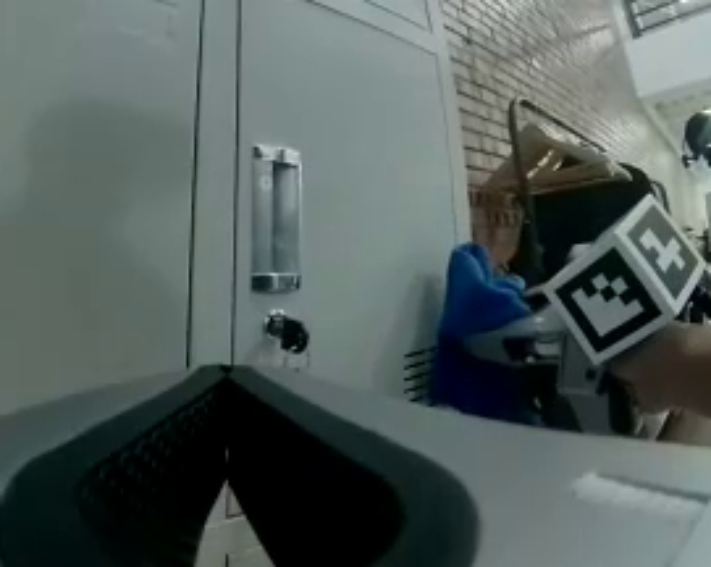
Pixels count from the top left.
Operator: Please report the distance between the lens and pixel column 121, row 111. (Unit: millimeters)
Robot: approx. 198 millimeters
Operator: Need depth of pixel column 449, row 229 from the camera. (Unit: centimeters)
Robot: approx. 43.2 centimeters
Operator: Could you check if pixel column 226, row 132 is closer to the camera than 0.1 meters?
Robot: no
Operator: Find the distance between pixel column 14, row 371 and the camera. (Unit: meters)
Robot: approx. 0.171 meters
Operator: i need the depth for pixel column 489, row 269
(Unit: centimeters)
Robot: approx. 36.7 centimeters
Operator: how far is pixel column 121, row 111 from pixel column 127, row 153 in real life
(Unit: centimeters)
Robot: approx. 2.8 centimeters
